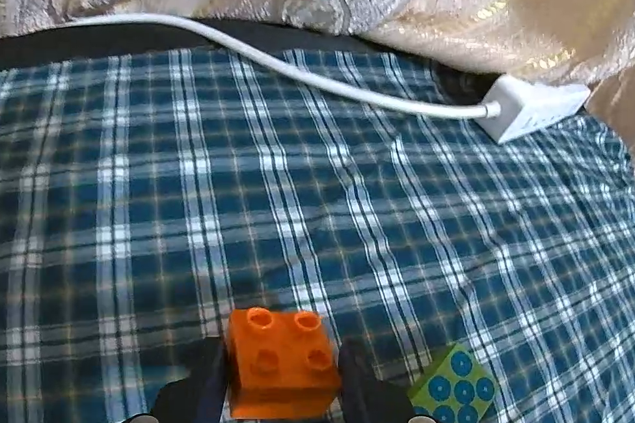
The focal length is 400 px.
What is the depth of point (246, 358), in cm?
11.5
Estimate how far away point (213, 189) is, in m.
0.179
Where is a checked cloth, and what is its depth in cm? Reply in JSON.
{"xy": [17, 227], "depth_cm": 14.6}
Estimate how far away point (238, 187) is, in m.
0.183
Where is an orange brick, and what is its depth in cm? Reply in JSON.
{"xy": [282, 367], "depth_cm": 11.5}
